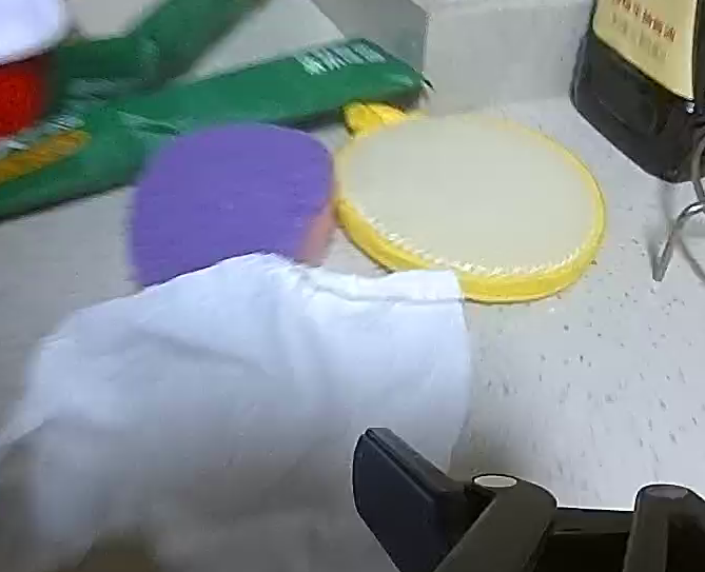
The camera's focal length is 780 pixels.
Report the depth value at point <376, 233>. about 0.286 meters
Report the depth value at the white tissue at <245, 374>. about 0.218 meters
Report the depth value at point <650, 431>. about 0.249 meters
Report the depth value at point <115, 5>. about 0.443 meters
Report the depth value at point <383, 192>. about 0.301 meters
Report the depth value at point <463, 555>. about 0.080 meters
